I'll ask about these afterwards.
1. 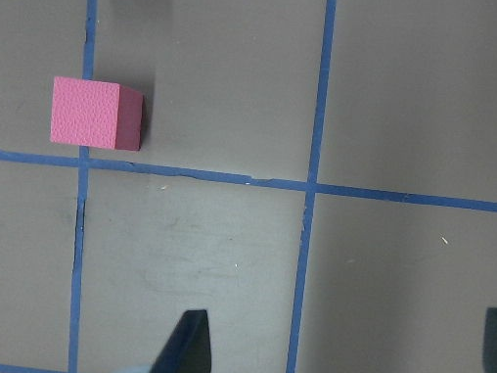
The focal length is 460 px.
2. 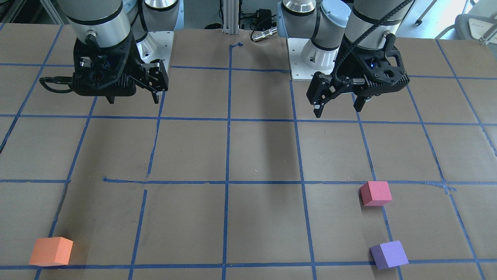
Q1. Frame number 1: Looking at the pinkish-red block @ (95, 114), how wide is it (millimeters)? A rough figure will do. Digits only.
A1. 58

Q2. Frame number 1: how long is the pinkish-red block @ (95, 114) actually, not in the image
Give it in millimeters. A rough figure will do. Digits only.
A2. 81

